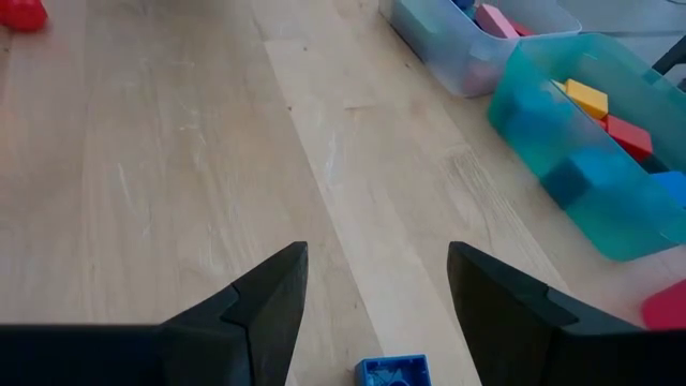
**Question:** Hand frame: the yellow block seen at 590,98's up/down offset from the tool axis (millimeters)? No need to be exact.
**Answer:** 28 up

**Question:** Find the left/right offset of the yellow block seen at 590,98 relative to the tips of the gripper. [millimeters] No need to be exact.
**Answer:** 212 right

**Question:** The distance from the gripper fingertips to the teal bin seen at 627,213 is what (millimeters)? No need to be exact. Leave out the unit.
**Answer:** 214

